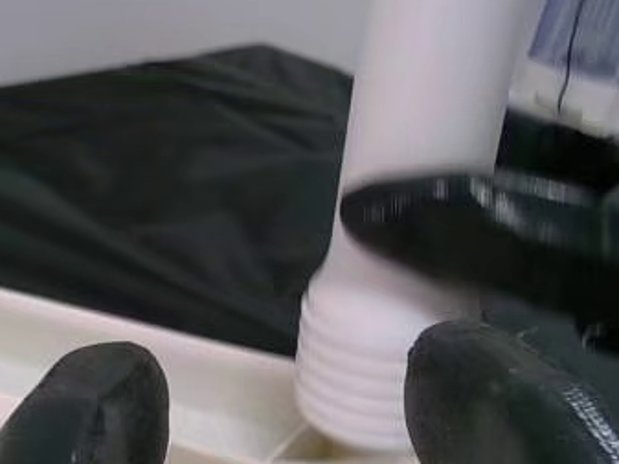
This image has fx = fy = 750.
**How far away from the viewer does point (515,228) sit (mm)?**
about 191 mm

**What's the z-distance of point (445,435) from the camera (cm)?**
about 9.2 cm

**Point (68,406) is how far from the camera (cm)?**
about 7.2 cm

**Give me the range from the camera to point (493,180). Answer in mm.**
about 194 mm

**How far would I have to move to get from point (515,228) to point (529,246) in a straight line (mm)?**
about 6 mm

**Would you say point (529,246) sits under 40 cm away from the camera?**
yes

